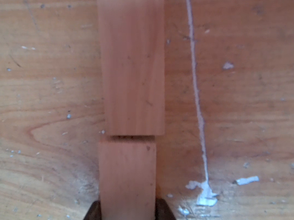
The plain plank near (126, 172) closer than 1.3cm to the fingertips? Reply YES or NO.

NO

